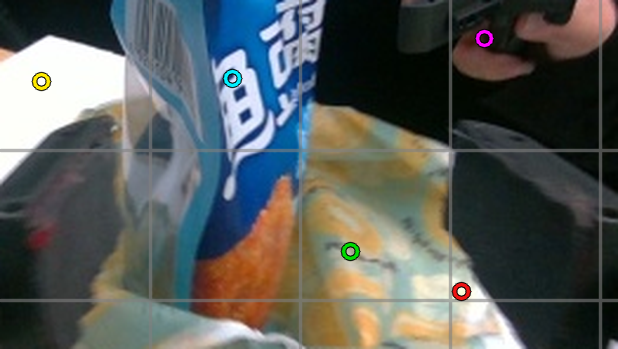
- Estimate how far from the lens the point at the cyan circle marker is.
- 15.0 cm
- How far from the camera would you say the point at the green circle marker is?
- 23.8 cm
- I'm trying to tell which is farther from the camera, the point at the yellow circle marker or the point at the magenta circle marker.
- the point at the yellow circle marker
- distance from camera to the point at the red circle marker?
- 28.0 cm
